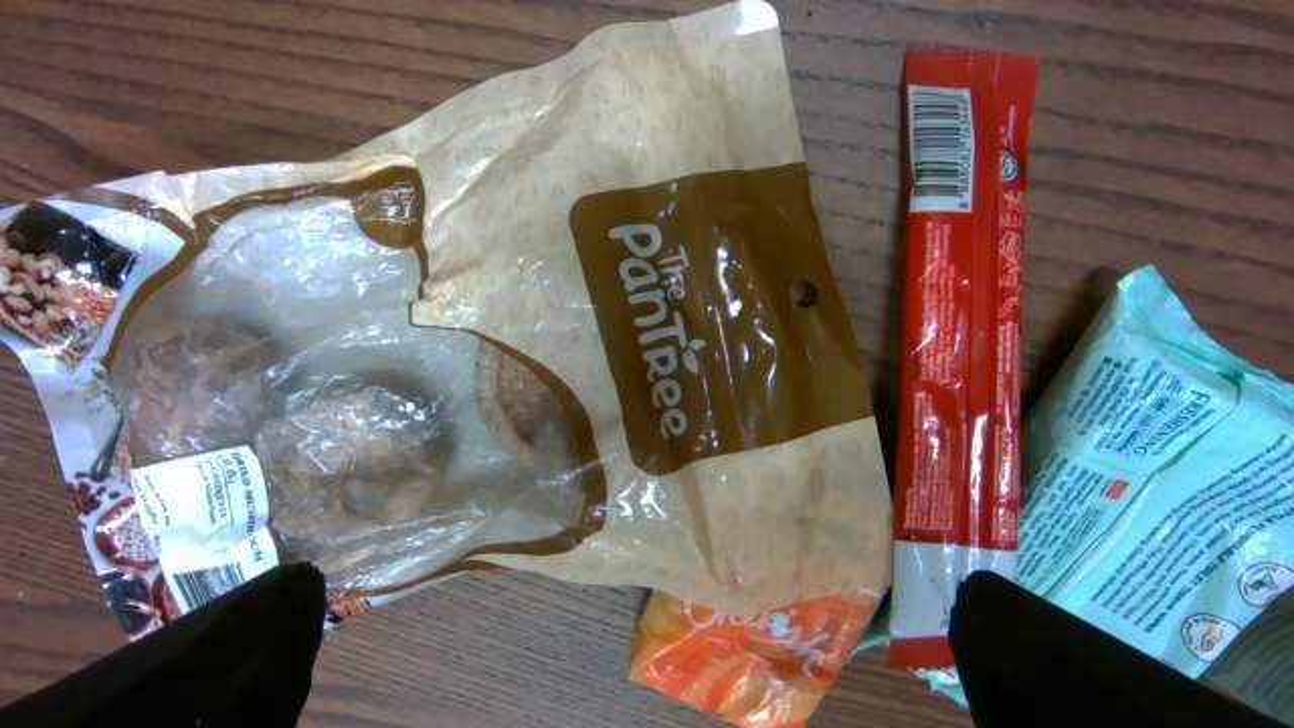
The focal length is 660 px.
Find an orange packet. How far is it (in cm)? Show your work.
Position in the image: (749, 652)
Edge pixels: (631, 658), (843, 665)
Size in pixels = sqrt((843 - 631)^2 + (665 - 658)^2) = 212 px
Real size ≈ 5.8 cm
Depth = focal length * real size / size in pixels = 660 * 5.8 / 212 = 18.1 cm
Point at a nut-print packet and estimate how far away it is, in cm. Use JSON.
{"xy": [51, 251], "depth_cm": 17.5}
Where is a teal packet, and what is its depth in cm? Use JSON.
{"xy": [1163, 508], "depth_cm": 15.9}
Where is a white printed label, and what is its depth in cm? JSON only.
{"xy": [199, 530], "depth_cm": 17.7}
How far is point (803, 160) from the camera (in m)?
0.17
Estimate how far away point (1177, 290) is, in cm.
17.0
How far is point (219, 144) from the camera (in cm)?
18.7
